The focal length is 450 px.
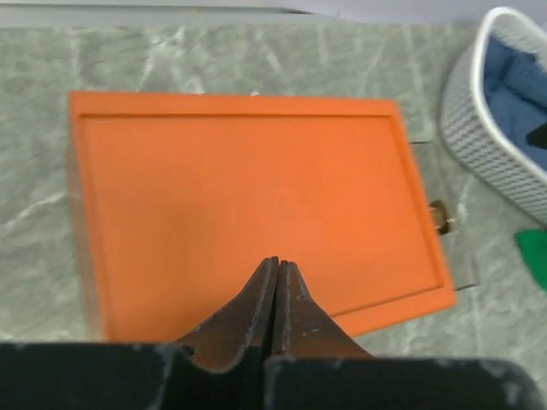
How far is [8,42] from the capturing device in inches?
15.26

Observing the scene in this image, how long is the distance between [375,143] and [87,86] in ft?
0.845

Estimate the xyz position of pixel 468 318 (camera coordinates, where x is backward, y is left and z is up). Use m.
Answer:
(-0.505, -0.228, -0.132)

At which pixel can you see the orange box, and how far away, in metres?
(256,191), 0.273 metres

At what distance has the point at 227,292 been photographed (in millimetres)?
246

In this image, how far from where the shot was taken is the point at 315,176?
295 mm

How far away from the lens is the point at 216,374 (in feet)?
0.134

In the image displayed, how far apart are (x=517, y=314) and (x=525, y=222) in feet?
0.451

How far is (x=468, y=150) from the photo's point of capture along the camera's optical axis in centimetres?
54.5

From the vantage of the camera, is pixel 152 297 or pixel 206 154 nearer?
pixel 152 297

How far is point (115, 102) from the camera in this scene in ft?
0.827

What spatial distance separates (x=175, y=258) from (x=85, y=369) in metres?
0.211

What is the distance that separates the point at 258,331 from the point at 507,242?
1.907 ft

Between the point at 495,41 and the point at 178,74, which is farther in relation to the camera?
the point at 495,41

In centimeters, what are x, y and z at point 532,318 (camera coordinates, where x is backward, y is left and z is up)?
(-55.0, -33.4, -14.6)

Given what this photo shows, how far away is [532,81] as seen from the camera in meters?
0.618

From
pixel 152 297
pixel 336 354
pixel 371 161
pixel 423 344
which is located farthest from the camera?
pixel 423 344

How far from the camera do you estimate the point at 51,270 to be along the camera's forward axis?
34.7 cm
